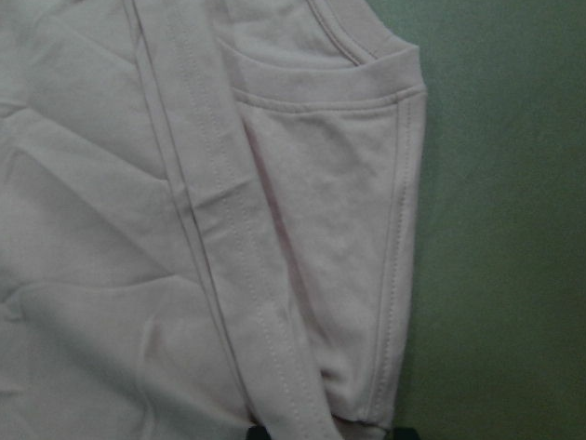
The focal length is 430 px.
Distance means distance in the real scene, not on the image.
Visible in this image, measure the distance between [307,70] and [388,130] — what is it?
4.5 centimetres

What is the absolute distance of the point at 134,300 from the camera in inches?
6.65

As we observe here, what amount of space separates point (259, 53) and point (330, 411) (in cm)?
15.3

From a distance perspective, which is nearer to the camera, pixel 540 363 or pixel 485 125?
pixel 540 363

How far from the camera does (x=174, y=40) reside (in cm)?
19.8

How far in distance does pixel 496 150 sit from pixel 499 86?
0.030m

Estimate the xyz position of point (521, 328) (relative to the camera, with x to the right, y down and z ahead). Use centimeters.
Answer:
(8.5, 4.1, 16.0)

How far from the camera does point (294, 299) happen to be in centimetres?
16.7

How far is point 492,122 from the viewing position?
0.596 feet

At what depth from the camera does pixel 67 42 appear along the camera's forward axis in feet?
0.656

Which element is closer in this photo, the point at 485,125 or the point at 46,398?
the point at 46,398

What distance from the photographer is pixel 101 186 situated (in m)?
0.182

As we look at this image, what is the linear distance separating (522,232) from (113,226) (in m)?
0.165

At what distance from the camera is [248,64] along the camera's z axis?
0.194m

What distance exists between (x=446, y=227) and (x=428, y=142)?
3.7 centimetres

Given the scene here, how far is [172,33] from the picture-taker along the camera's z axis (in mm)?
199

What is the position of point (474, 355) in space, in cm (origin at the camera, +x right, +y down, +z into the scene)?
(6.7, 5.0, 15.9)

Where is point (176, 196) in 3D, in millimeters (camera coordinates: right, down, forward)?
(-49, -10, 180)

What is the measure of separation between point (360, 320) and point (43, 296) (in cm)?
12.4

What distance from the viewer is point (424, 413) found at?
15.5cm
